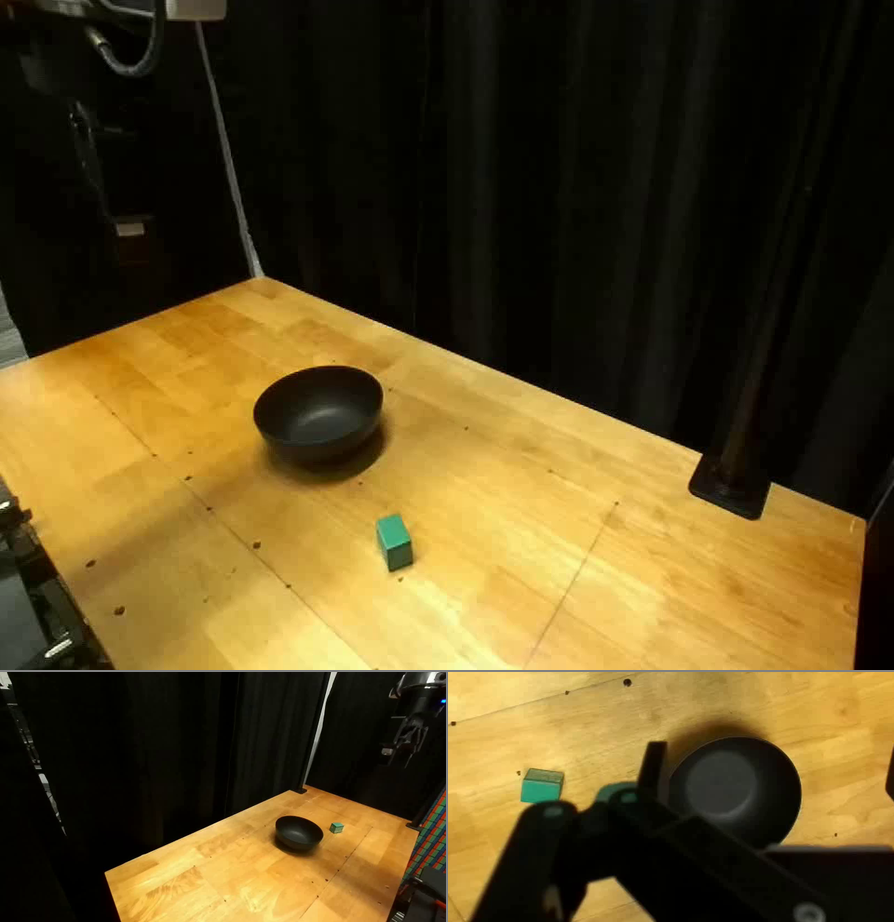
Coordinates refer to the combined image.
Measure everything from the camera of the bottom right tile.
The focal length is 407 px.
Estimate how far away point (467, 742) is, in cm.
46.5
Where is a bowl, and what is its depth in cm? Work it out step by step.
Pixel: (722, 783)
Edge pixels: (684, 759), (799, 811)
Size in the image = √((799 − 684)² + (811 − 759)²) = 126 px
Actual size ≈ 15.7 cm
Depth = focal length × actual size ÷ size in the image = 407 × 15.7 ÷ 126 = 50.7 cm
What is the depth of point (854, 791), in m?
0.558
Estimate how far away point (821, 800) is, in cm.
55.2
